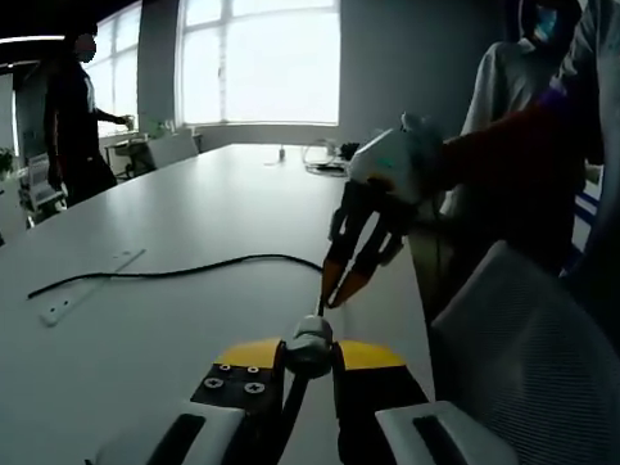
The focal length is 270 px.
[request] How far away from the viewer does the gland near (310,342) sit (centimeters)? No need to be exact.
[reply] 11 centimeters
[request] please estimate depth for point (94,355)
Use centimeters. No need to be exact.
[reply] 26 centimeters
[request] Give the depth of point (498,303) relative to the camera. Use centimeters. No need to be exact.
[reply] 26 centimeters
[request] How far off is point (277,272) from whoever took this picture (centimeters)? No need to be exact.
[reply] 49 centimeters
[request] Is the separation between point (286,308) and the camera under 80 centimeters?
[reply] yes
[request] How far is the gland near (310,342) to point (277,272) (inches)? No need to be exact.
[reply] 15 inches
